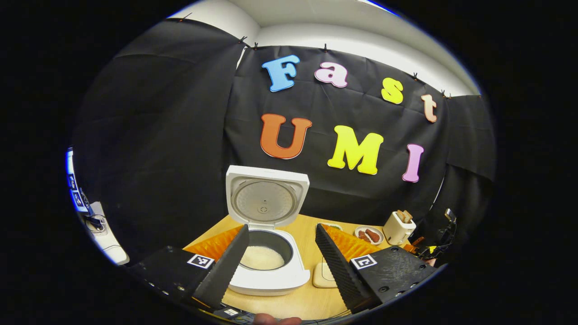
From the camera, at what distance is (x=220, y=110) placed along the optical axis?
0.798 meters

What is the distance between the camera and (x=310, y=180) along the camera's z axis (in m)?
0.878

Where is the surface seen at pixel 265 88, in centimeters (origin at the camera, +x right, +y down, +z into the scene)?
(-15.6, -59.0, 84.7)

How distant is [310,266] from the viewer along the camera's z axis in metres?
0.403

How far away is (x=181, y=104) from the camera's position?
0.541 meters

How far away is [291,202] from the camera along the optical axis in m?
0.421

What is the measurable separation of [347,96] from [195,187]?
1.144 metres

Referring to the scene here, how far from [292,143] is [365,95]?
2.018ft

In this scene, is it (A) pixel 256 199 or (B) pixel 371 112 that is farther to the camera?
(B) pixel 371 112

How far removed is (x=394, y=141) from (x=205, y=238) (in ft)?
3.756

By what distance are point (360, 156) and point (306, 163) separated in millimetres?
338

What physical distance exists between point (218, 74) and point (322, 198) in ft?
3.752

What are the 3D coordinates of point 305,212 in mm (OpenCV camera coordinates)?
(115, 361, 900)

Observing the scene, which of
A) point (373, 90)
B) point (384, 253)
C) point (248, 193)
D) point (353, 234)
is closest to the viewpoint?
point (384, 253)

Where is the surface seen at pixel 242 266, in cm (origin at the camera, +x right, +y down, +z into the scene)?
(-11.6, 29.2, 26.3)

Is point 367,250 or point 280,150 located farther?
point 280,150

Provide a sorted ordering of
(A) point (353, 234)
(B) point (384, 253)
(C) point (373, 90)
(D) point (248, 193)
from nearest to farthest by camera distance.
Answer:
(B) point (384, 253) < (D) point (248, 193) < (A) point (353, 234) < (C) point (373, 90)

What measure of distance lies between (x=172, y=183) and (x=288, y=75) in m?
1.057

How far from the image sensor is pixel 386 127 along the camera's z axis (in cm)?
73.3

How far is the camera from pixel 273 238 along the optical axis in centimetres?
43.7

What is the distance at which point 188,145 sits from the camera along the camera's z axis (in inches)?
25.87

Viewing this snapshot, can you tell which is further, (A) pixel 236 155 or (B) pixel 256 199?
(A) pixel 236 155

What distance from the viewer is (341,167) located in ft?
2.756
